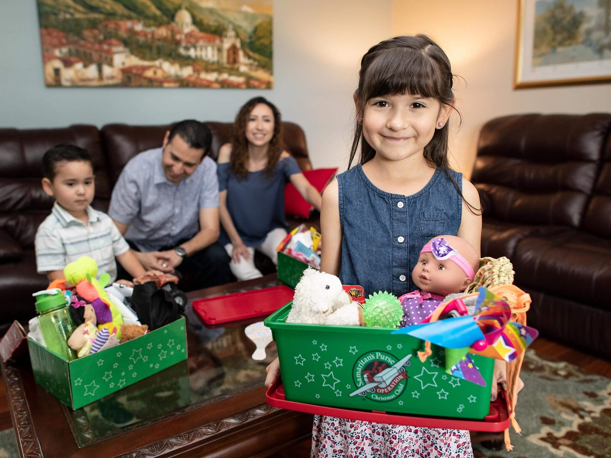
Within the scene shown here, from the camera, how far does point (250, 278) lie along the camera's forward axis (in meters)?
2.44

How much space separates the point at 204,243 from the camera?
2399mm

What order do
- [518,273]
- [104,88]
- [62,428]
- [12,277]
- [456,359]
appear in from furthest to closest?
[104,88] > [518,273] > [12,277] > [62,428] > [456,359]

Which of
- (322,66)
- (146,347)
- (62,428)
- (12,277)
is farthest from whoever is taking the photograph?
(322,66)

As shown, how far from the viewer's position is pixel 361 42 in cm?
422

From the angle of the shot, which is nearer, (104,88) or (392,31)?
(104,88)

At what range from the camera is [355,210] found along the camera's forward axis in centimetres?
98

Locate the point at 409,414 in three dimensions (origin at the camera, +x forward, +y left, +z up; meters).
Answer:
(0.70, -0.15, -0.27)

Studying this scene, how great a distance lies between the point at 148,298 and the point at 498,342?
99 centimetres

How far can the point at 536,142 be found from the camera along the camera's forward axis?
9.77 ft

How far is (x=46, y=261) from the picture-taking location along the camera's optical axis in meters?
1.70

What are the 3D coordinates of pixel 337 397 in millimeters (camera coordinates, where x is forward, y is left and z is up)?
(717, -48, -255)

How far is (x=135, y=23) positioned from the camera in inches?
118

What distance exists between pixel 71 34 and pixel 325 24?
2.00 meters

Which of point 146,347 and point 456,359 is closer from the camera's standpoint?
point 456,359

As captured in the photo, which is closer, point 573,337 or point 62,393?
point 62,393

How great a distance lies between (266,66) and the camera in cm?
361

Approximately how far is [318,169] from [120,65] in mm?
1436

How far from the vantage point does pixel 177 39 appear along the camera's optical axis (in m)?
3.18

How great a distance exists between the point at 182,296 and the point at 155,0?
7.60 ft

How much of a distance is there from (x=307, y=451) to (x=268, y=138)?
159 cm

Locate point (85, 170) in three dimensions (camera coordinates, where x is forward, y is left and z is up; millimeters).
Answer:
(1691, 796, 213)

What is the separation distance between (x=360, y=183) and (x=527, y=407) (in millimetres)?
1336
